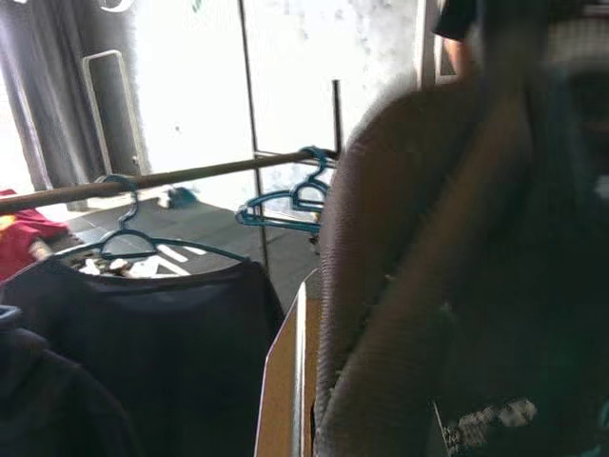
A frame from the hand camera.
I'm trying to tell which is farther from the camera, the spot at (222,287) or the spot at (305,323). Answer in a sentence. When the spot at (222,287) and the spot at (305,323) are compared by camera distance, the farther is the spot at (222,287).
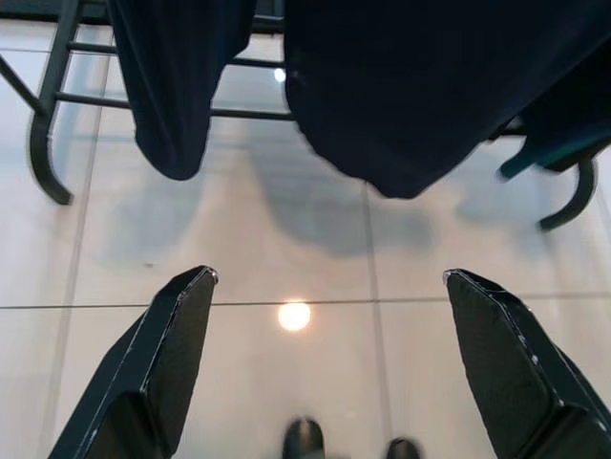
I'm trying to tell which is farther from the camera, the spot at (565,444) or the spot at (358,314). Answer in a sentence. When the spot at (565,444) and the spot at (358,314) are compared by camera distance, the farther is the spot at (358,314).
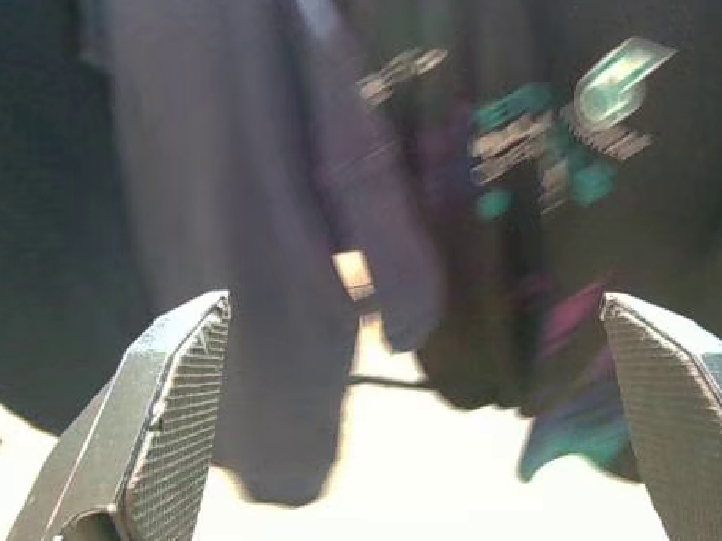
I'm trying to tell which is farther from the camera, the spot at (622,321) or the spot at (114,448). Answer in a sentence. When the spot at (622,321) and the spot at (114,448) are compared by camera distance, the farther is the spot at (622,321).
